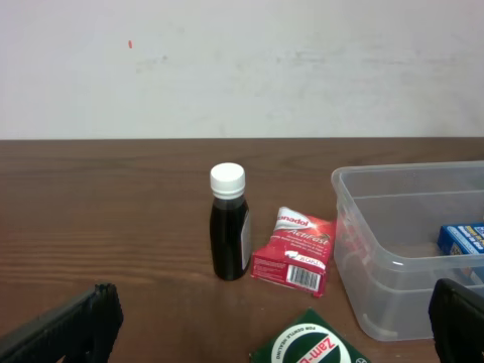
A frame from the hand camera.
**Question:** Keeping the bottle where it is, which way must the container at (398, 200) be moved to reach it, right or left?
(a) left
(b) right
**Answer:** a

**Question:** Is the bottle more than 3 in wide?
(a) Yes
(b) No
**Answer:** b

